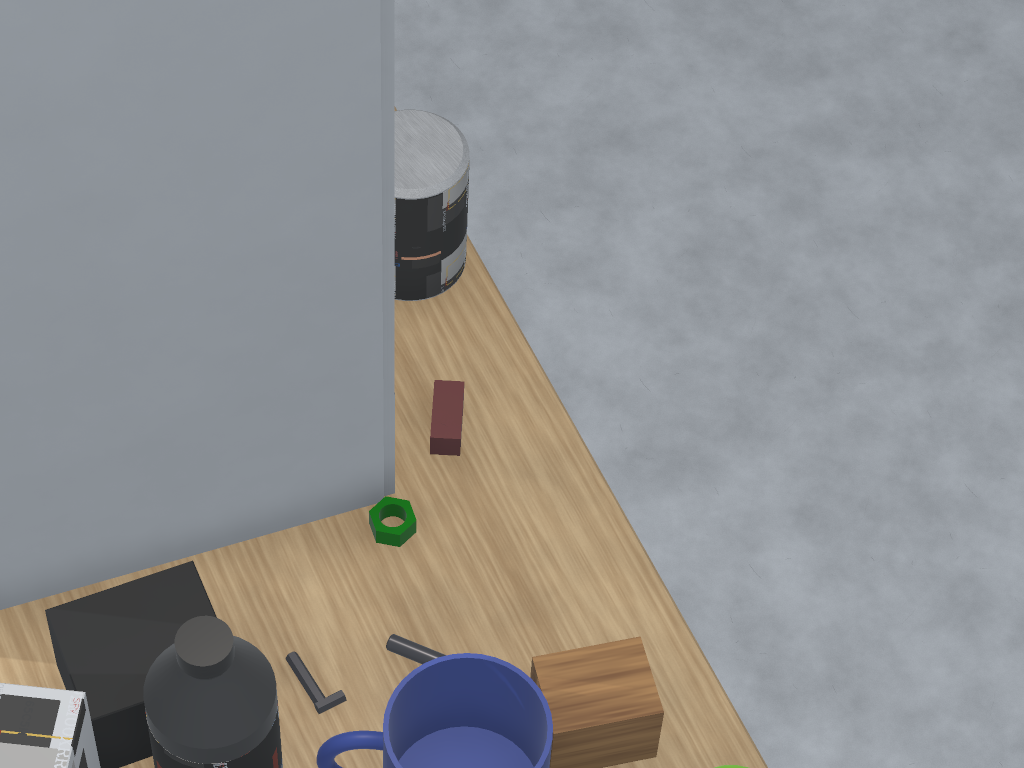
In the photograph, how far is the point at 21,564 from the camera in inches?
57.22

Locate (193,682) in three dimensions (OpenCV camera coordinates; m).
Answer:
(-0.164, 0.154, 1.291)

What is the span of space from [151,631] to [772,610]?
2.989 feet

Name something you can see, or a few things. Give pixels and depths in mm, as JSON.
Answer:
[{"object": "block", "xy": [600, 704], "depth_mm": 1400}, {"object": "bottle", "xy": [212, 701], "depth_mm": 1295}]

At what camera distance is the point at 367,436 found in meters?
1.477

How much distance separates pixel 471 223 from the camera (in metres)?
2.456

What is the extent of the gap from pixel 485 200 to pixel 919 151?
1.460 ft

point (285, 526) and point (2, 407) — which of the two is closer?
point (2, 407)

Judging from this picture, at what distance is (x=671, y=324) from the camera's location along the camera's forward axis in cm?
239.0

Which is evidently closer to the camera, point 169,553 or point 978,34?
point 169,553

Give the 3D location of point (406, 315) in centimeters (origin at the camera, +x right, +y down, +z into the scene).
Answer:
(-6.8, -4.4, 162.5)

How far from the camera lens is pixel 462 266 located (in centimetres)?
163.6

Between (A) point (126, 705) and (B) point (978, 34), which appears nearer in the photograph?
(A) point (126, 705)

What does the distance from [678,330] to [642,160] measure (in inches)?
8.50

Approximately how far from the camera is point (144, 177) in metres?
1.232

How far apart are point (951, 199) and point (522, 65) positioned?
45.9 centimetres

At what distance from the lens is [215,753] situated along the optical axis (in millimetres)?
1308

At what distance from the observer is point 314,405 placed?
143.3 centimetres
